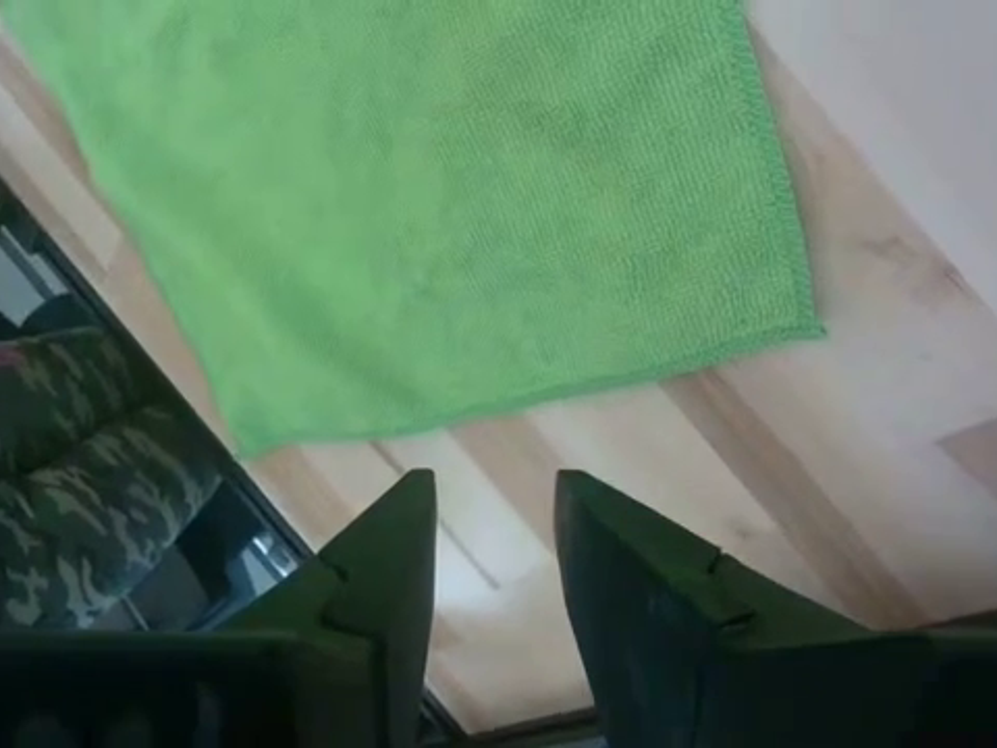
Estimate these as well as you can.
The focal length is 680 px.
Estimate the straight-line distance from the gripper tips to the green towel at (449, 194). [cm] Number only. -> 15.8
